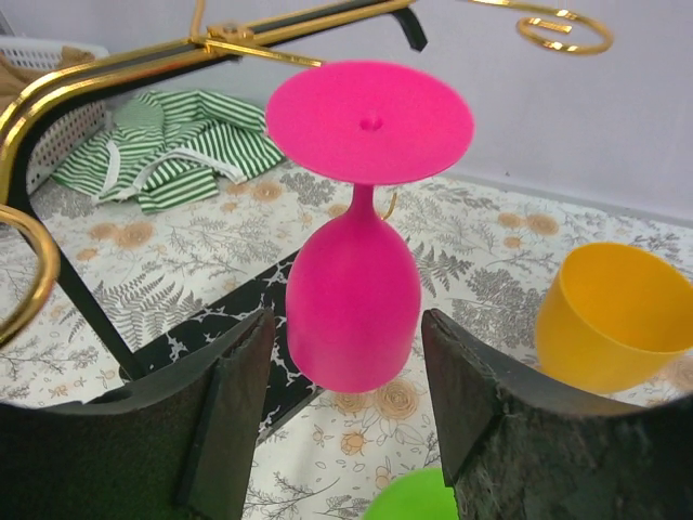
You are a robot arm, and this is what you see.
**Is the curled gold hook near (20,221) left or right of the robot hand? Tell me briefly.**
Left!

